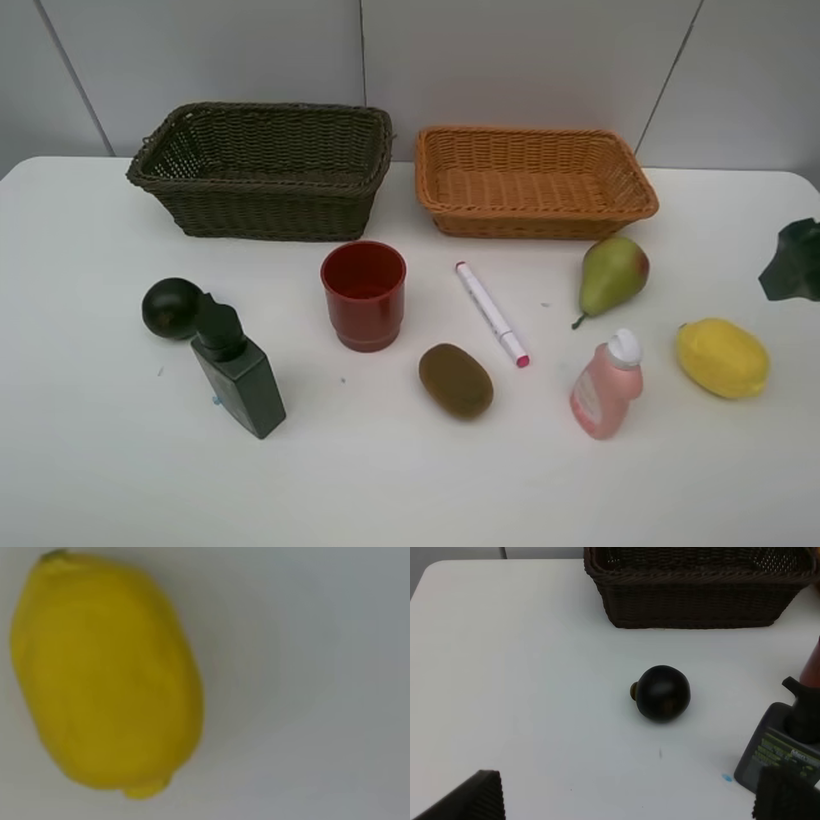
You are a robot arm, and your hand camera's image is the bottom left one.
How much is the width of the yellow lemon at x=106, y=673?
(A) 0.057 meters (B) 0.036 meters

A

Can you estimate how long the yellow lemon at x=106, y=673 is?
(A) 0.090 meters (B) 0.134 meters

A

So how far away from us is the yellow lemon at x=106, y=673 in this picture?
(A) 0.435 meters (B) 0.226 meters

B

